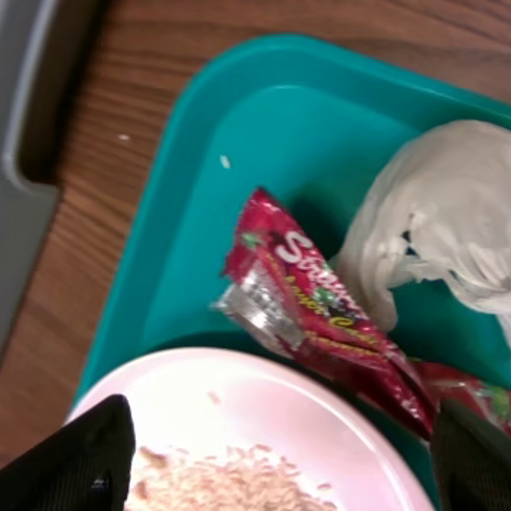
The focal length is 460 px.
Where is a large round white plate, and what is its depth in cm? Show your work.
Position in the image: (216, 397)
Edge pixels: (110, 373), (408, 468)
Size in pixels = √((408 - 110)² + (468 - 373)²) = 313 px
Real size ≈ 12.6 cm
Depth = focal length · real size / size in pixels = 460 · 12.6 / 313 = 18.5 cm
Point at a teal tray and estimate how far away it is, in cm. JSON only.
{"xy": [301, 110], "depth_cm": 18.6}
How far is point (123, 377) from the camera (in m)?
0.199
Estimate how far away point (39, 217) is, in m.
0.229
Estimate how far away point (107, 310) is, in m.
0.208
